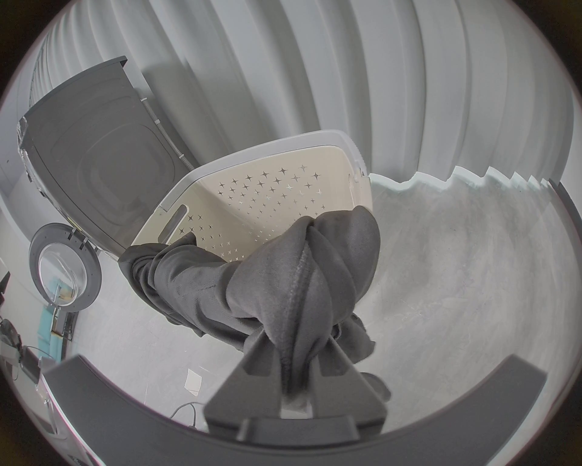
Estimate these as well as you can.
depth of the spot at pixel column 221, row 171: 0.322 m
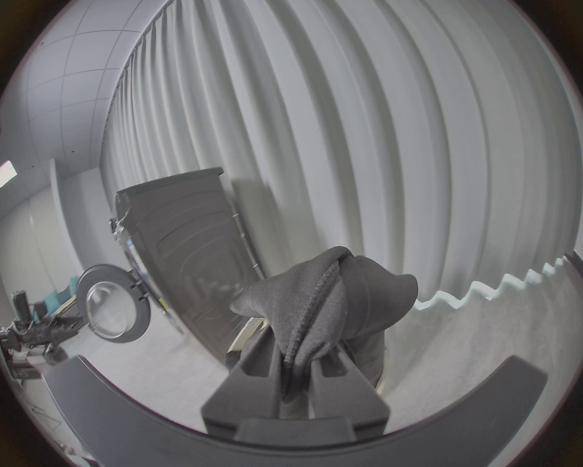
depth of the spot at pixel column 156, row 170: 0.971 m
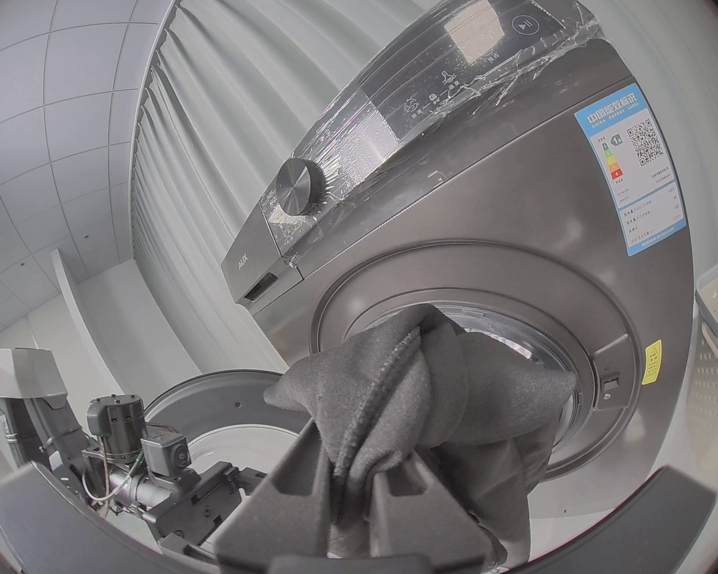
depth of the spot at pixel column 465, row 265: 0.193 m
